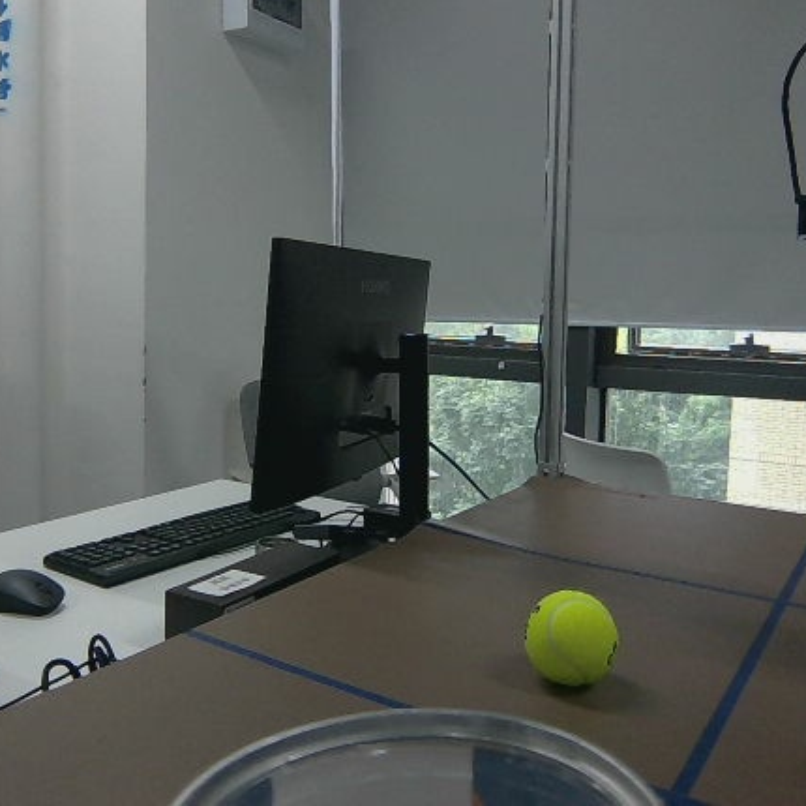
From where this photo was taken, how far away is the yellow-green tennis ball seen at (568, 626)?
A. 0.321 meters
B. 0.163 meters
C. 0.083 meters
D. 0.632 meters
D. 0.632 meters
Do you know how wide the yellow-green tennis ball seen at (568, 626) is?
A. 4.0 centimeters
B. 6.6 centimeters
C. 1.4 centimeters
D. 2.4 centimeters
B. 6.6 centimeters
